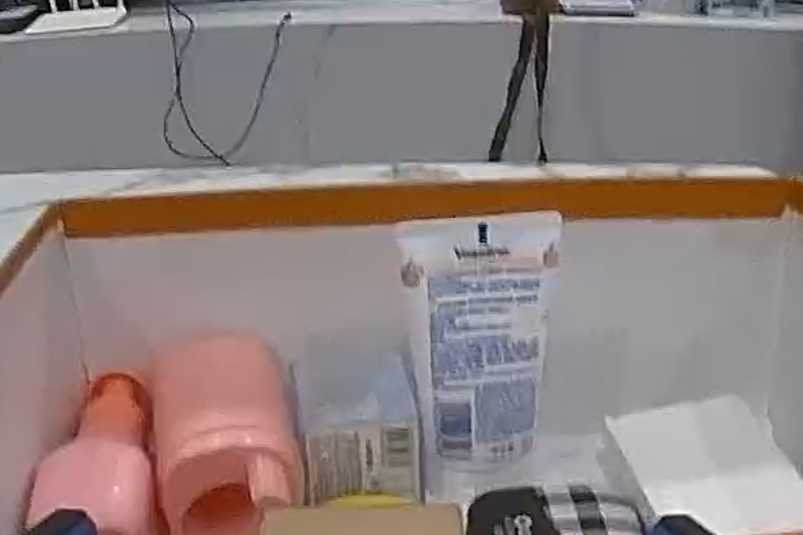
From the gripper camera's point of view, where exactly is the white Vaseline pouch? Please answer with x, y, z in centimeters using the axes x right, y down, z forward. Answer: [3.5, -0.2, 35.0]
